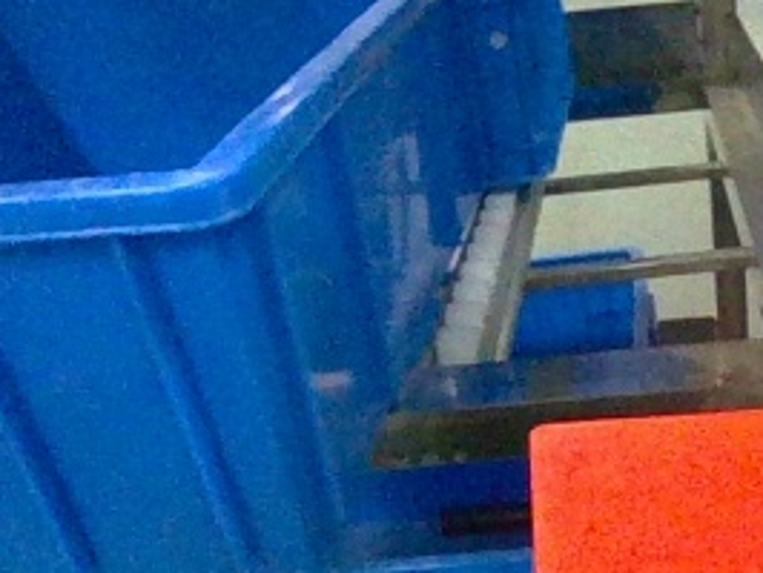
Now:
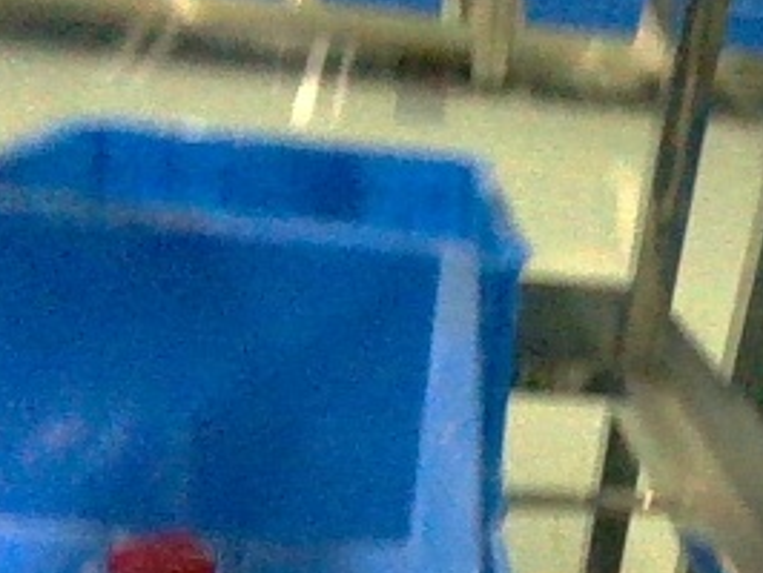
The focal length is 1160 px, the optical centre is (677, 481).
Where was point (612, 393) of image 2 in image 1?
[705, 107]
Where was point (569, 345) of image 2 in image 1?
[658, 66]
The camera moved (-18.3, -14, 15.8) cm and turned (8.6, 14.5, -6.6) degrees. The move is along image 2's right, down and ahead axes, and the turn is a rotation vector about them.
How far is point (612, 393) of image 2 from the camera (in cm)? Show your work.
Match in image 1: (705, 107)
Lens distortion: small
With the camera's turn undone = (705, 107) rotated by (-8.6, -14.5, 6.6) degrees = (444, 275)
Shift in x = 444 - 612 = -168 px
Pixels from centre = 444 - 677 = -233 px
Depth = (focal length · move right - pixels from centre · move ahead) / shift = (1160 · (-18.3) - (-233) · 15.8) / (-168) = (-21228 - (-3681.4)) / (-168) = -17546.6 / (-168) = 104.4 cm
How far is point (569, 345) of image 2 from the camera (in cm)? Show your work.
Match in image 1: (658, 66)
Lens distortion: small
With the camera's turn undone = (658, 66) rotated by (-8.6, -14.5, 6.6) degrees = (402, 228)
Shift in x = 402 - 569 = -167 px
Pixels from centre = 402 - 677 = -275 px
Depth = (focal length · move right - pixels from centre · move ahead) / shift = (1160 · (-18.3) - (-275) · 15.8) / (-167) = (-21228 - (-4345)) / (-167) = -16883 / (-167) = 101.1 cm
